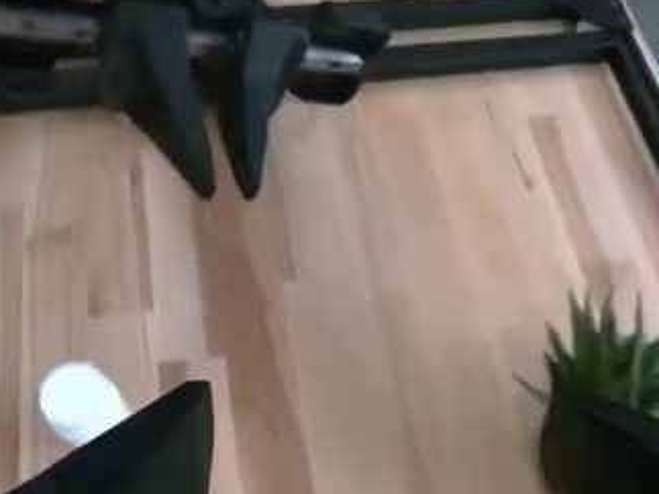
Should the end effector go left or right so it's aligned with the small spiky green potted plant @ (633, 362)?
Right
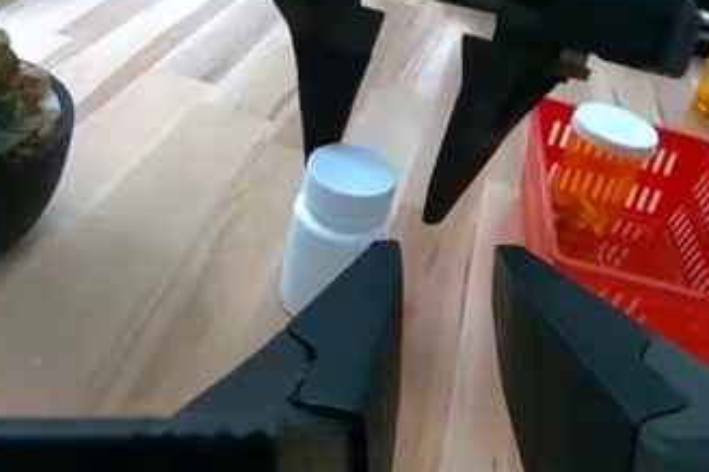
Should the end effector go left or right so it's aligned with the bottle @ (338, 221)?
Left
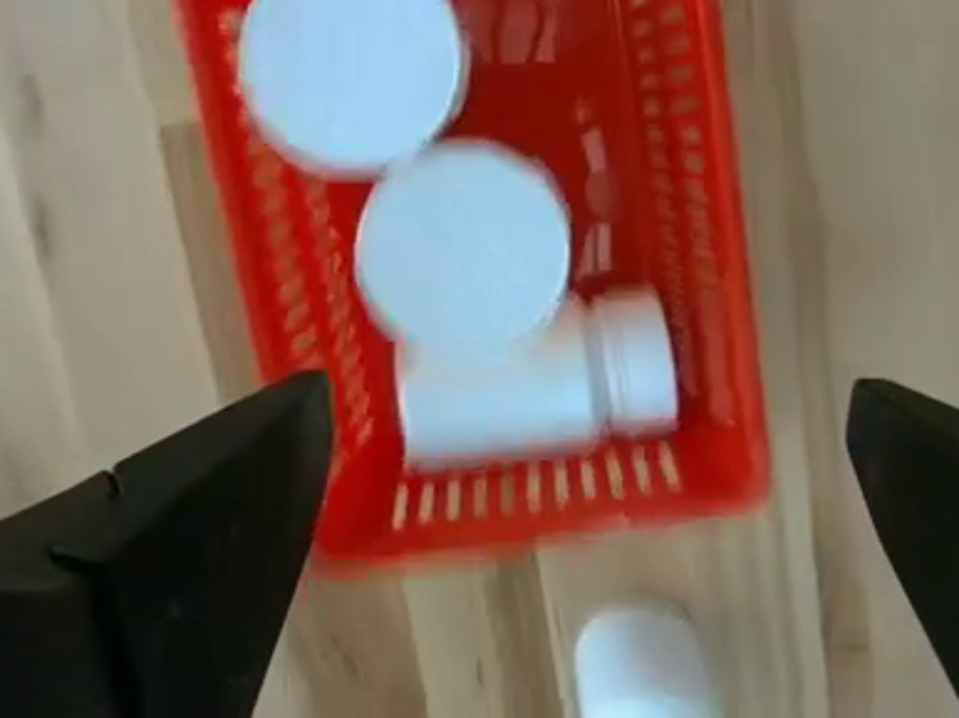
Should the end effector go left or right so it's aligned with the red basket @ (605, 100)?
Right
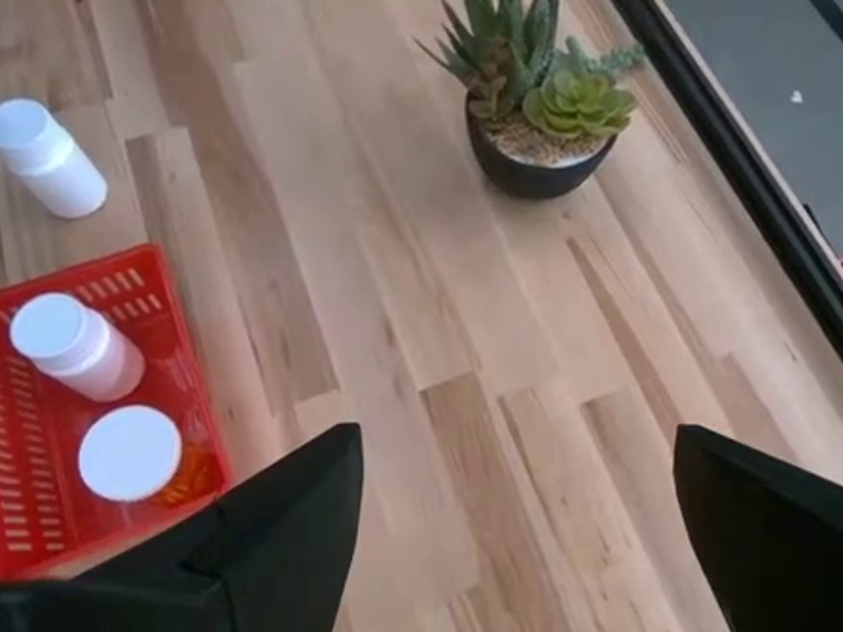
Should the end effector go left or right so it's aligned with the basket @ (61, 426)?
Left
